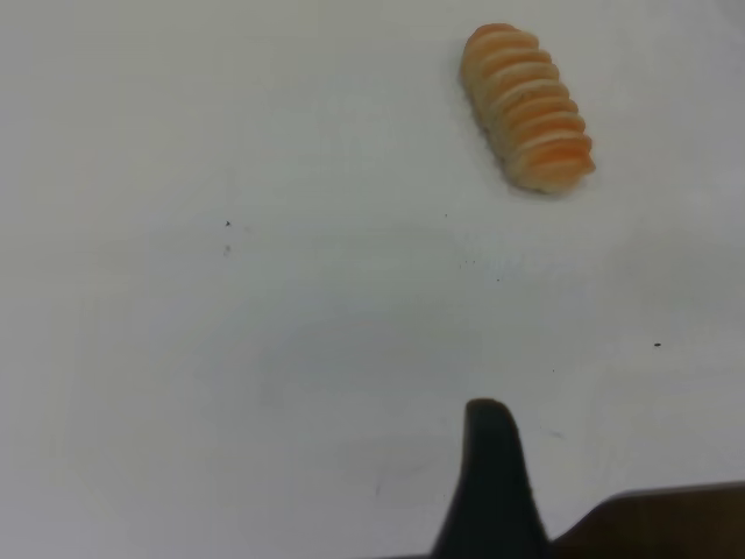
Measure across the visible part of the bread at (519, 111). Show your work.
Physical span: about 6.2 cm
Edges: (484, 129), (565, 88)
Span in the image = sqrt((565 - 484)^2 + (129 - 88)^2) = 91 px
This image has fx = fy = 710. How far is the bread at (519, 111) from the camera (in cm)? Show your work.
Distance from the camera = focal length * physical span / span in the image = 710 * 6.2 / 91 = 48.4 cm
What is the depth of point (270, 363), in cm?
45.0
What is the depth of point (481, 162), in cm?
52.2
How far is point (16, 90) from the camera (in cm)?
55.4
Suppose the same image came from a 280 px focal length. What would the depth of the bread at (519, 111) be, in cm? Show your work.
Distance from the camera = focal length * physical span / span in the image = 280 * 6.2 / 91 = 19.1 cm
